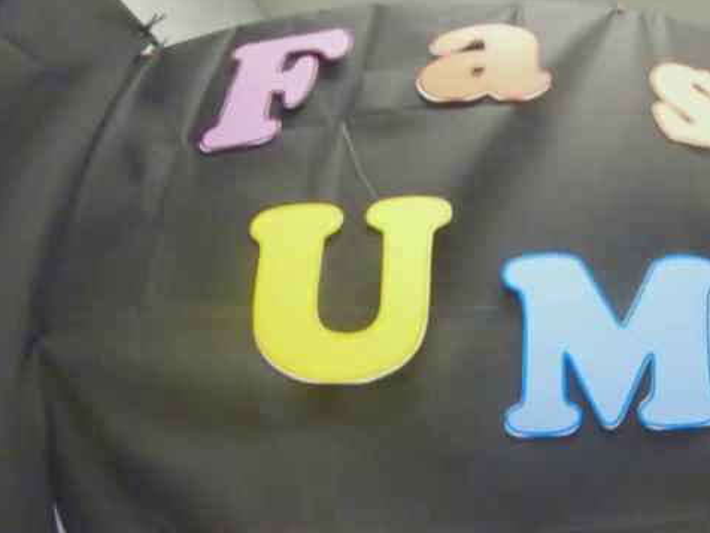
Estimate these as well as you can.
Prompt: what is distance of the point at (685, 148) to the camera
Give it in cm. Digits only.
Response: 70.1

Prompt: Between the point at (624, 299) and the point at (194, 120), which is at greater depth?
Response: point at (194, 120)

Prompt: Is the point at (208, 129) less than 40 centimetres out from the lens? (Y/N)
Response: N.

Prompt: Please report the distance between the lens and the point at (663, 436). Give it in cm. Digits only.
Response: 57.0

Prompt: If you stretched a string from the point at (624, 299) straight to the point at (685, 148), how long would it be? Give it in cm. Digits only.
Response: 36.5

